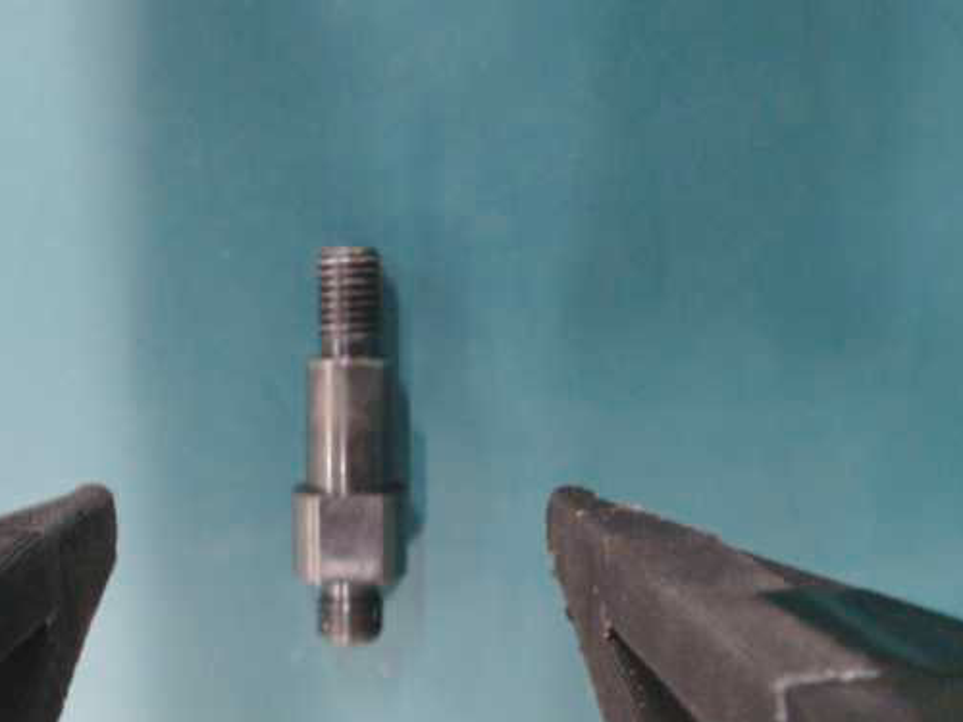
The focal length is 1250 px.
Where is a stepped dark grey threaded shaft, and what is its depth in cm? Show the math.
Pixel: (347, 443)
Edges: (346, 247), (346, 644)
Apparent size = 644 - 247 = 397 px
Actual size ~ 6.8 cm
Distance = focal length * actual size / apparent size = 1250 * 6.8 / 397 = 21.4 cm
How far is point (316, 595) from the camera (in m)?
0.227
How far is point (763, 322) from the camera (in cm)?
21.8
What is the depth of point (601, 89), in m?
0.208
